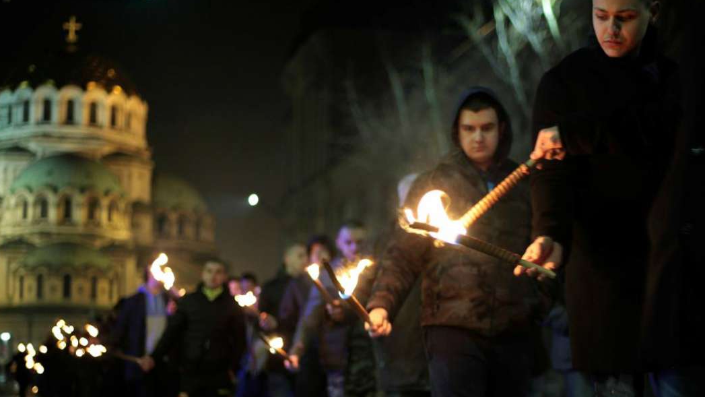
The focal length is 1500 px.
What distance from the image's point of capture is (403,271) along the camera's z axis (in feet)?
22.5

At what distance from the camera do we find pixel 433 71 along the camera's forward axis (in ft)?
184

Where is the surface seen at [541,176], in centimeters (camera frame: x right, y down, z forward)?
(62, -7, 494)

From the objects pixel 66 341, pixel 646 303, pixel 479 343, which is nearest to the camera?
pixel 646 303

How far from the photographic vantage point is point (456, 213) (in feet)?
22.1

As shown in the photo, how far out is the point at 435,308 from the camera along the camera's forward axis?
6.64 m

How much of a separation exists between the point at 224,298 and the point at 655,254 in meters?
9.42

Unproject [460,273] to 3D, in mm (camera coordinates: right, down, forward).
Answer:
(477, 331, 6631)

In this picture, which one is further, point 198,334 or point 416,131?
point 416,131

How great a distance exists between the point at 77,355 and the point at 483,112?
28210mm

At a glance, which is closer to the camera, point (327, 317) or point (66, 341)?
point (327, 317)

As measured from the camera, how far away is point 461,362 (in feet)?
21.2

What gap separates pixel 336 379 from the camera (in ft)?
36.7

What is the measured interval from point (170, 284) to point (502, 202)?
674cm

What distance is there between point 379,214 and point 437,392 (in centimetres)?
6151

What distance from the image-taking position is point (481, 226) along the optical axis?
6730 mm

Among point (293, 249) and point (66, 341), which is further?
point (66, 341)

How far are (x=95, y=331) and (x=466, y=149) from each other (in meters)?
21.2

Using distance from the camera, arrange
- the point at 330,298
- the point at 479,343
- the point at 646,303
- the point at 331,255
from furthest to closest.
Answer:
the point at 331,255 > the point at 330,298 > the point at 479,343 > the point at 646,303

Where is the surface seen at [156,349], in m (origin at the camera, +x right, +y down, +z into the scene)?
(-1.82, 1.40, 13.89)

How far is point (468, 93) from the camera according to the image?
22.5 feet

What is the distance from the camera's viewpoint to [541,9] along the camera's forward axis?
3833cm

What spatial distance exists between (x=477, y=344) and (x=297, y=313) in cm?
683
